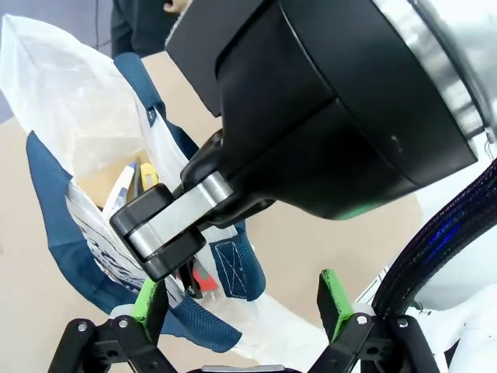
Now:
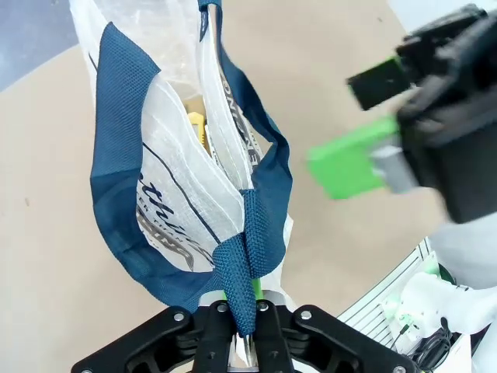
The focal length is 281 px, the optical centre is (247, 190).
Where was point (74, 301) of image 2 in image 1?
[50, 347]
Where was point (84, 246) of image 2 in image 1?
[57, 296]
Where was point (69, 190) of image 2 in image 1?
[41, 242]
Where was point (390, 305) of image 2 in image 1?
hidden
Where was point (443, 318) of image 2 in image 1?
hidden
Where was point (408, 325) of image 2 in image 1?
hidden
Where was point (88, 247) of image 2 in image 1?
[61, 296]
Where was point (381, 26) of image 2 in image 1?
hidden
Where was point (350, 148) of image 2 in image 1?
moved
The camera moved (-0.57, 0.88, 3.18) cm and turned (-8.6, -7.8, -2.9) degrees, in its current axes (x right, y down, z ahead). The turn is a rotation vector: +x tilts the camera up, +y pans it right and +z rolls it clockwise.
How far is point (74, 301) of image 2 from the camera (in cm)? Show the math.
Match in image 1: (50, 347)
Lens distortion: too large to triangulate
Estimated depth: about 33.6 cm
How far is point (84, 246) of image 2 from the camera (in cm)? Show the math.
Match in image 1: (57, 296)
Lens distortion: too large to triangulate
Estimated depth: about 34.4 cm
